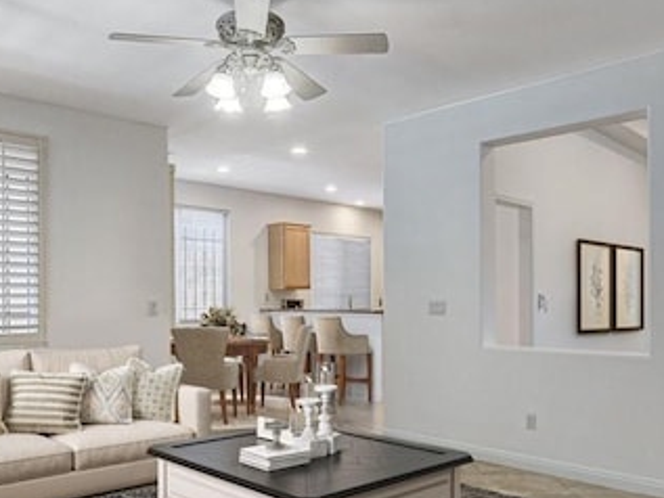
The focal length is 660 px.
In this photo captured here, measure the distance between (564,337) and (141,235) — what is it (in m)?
4.19

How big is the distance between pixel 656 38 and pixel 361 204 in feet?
22.1

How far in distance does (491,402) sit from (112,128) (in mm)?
3580

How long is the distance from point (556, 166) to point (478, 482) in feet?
11.5

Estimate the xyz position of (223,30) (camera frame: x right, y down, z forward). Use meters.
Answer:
(-0.53, -1.04, 3.21)

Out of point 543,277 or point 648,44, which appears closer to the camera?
point 648,44

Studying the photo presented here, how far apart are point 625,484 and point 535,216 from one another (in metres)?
2.78

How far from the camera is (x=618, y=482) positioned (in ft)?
13.4

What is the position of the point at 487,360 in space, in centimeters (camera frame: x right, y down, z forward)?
(110, 81, 477)

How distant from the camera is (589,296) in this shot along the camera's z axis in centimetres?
699

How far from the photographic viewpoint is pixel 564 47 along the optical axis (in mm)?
4021

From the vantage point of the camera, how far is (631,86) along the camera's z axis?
426 centimetres

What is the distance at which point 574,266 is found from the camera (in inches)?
269

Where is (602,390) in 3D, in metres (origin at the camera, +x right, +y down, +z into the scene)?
(1.68, 0.89, 4.21)

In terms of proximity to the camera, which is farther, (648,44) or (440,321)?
(440,321)

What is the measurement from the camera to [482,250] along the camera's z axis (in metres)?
4.88

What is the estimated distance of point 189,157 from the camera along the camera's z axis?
269 inches

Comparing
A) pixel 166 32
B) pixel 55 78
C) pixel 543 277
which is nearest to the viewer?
pixel 166 32

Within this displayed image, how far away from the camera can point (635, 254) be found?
7887 mm

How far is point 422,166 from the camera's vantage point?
5.28 metres

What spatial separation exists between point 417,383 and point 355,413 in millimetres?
1798

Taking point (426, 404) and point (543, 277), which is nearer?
point (426, 404)

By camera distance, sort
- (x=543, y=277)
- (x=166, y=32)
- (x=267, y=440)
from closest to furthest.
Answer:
(x=267, y=440) → (x=166, y=32) → (x=543, y=277)
